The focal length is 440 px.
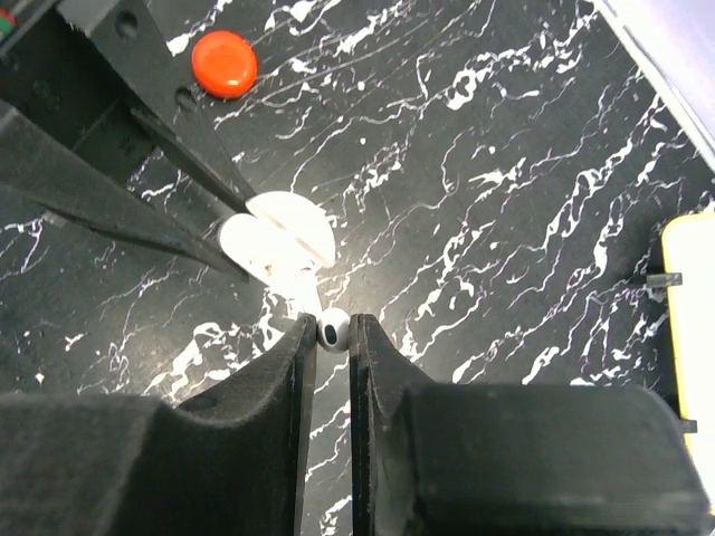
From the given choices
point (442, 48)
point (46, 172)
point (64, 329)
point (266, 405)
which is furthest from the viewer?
point (442, 48)

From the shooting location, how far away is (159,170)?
0.346 meters

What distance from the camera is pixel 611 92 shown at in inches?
17.64

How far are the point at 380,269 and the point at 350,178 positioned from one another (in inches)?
3.31

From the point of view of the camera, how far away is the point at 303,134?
0.373 metres

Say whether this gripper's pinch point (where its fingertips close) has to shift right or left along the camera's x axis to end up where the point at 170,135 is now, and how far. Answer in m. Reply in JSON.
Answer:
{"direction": "left", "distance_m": 0.065}

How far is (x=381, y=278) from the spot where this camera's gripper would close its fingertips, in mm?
241

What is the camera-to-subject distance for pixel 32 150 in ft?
0.428

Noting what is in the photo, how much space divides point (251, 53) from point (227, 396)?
0.339 m

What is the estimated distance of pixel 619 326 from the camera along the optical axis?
1.470ft

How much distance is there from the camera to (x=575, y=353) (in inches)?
17.15

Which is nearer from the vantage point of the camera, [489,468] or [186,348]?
[489,468]

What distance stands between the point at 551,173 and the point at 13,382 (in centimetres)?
49.2

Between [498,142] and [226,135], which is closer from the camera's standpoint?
[226,135]

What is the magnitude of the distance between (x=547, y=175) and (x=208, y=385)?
0.367m

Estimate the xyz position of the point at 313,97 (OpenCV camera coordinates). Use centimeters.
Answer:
(-3.9, -14.9, 37.5)

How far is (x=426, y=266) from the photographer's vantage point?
399 millimetres

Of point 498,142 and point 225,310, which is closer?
point 225,310

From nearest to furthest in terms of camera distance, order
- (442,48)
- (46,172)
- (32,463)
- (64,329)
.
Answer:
(32,463), (46,172), (64,329), (442,48)

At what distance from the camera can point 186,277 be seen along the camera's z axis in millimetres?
350

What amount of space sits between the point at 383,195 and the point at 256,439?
0.356 m

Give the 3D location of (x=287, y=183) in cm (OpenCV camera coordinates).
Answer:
(-5.9, -7.4, 37.0)

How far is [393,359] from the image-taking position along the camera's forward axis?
0.323 ft

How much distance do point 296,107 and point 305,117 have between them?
0.011m

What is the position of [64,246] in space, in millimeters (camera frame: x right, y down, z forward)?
(-223, -20, 330)

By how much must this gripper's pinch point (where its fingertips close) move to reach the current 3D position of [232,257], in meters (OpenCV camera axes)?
(-0.047, -0.023, 0.043)

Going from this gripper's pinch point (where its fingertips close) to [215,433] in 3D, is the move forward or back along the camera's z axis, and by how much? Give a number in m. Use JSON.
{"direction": "back", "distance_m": 0.108}
